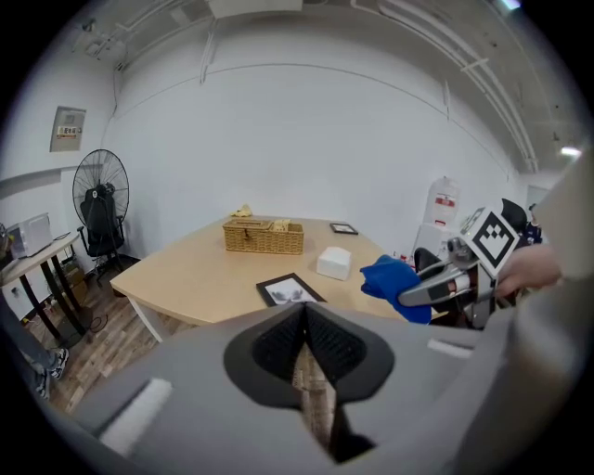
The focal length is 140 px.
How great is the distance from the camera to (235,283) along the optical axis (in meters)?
0.33

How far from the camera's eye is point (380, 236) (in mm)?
1207

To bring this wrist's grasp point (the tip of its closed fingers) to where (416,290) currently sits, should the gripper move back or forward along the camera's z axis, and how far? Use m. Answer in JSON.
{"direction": "forward", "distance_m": 0.046}

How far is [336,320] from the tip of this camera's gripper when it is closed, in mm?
35

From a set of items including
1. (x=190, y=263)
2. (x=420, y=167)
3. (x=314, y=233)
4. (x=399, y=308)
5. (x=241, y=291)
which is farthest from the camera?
(x=420, y=167)

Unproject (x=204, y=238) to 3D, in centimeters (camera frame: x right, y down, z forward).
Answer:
(-45.0, 0.8, 58.9)

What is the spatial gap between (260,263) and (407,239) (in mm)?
1450

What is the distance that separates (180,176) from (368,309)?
1.69m

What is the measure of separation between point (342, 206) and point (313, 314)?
1.14m

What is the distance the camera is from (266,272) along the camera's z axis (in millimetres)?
398

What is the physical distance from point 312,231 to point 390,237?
879 millimetres

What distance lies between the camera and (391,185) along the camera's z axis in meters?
1.06

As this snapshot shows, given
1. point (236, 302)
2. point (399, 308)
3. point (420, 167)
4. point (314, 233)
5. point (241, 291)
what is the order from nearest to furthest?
1. point (399, 308)
2. point (236, 302)
3. point (241, 291)
4. point (314, 233)
5. point (420, 167)

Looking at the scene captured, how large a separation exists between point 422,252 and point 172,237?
2.18 metres

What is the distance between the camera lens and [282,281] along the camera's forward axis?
350mm

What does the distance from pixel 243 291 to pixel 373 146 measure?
1.33m

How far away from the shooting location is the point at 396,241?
48.04 inches

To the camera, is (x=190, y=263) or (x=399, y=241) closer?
(x=190, y=263)

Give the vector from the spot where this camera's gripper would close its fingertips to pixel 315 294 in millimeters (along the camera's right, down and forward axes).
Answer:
(28, 80, 199)

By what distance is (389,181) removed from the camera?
1.05 m

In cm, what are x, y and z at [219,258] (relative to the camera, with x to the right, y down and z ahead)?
(-27.6, 7.4, 44.1)

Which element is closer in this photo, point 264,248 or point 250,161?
point 264,248

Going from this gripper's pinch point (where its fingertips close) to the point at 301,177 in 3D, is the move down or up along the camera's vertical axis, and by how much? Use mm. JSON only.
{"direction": "up", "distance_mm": 530}

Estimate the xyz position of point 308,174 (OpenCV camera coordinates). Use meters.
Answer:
(0.073, -0.498, 1.059)

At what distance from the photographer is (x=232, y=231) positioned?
480 mm

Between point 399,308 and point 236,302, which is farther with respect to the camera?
point 236,302

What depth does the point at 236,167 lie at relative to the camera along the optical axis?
3.416ft
